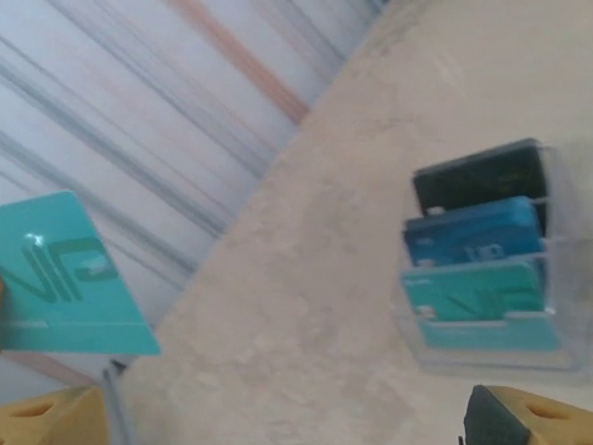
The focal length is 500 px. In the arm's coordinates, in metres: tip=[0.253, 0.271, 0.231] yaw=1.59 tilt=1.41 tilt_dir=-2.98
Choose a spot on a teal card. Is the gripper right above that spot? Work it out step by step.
Teal card: pixel (67, 298)
Spot straight below the gripper: below the picture
Gap right in the picture ≈ -0.066 m
Gap up in the picture ≈ 0.051 m
Picture right, in the arm's axes = (cos(yaw), sin(yaw)) = (cos(1.59), sin(1.59)) = (-0.019, 1.000)
Picture up, in the arm's axes = (-sin(yaw), cos(yaw)) = (-1.000, -0.019)
Move = gap right × picture right + gap up × picture up = -0.066 × (-0.019, 1.000) + 0.051 × (-1.000, -0.019) = (-0.050, -0.067) m
Goal = tip + move = (0.253, 0.271) + (-0.050, -0.067) = (0.203, 0.204) m
Length of the move = √((-0.050)² + (-0.067)²) = 0.084 m
Lined up (within 0.02 m)? 0.084 ≥ 0.02, so no
